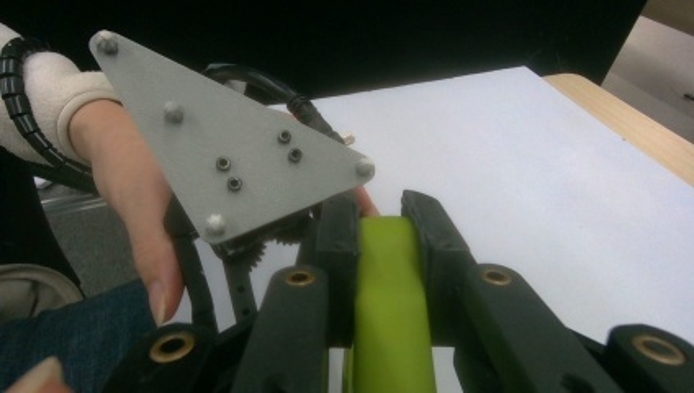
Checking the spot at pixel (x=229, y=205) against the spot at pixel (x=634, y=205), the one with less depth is the spot at pixel (x=229, y=205).
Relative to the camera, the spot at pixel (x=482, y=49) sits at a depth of 1.194 metres.
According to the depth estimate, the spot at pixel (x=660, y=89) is 1.719 metres from the camera.
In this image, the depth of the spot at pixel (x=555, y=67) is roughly 1.378 metres.
